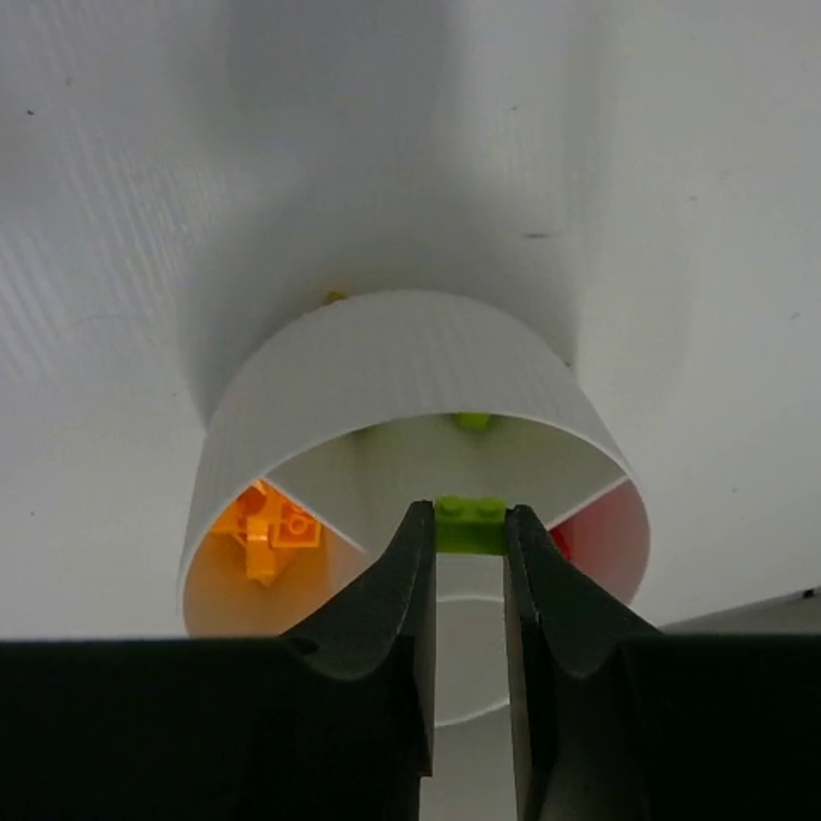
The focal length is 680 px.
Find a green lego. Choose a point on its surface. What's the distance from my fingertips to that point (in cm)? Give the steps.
Where the fingertips would meet: at (471, 516), depth: about 14.9 cm
Green lego: at (469, 525), depth: about 13.8 cm
Forward = object depth - fingertip depth = 13.8 - 14.9 = -1.1 cm
Right of the fingertips: about 0.0 cm
Down from the fingertips: about 0.0 cm
Distance = sqrt(forward^2 + right^2 + down^2) = sqrt((-1.1)^2 + 0.0^2 + 0.0^2) = 1.1 cm
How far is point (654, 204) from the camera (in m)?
0.249
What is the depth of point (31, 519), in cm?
27.3
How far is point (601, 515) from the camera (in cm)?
25.0
